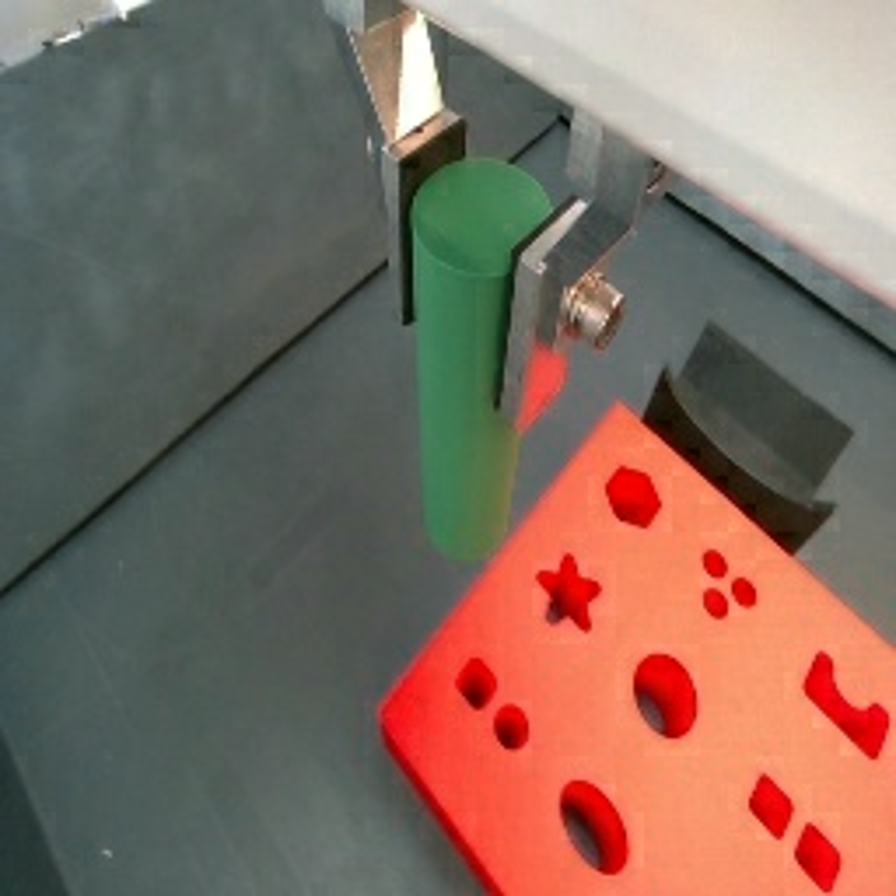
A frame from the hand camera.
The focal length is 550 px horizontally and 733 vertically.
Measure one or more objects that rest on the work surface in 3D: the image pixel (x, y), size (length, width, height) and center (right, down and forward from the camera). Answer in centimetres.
1. black curved block: [768, 446], [11.7, 11.6, 6.5], [21.8, -0.9, 40.2] cm

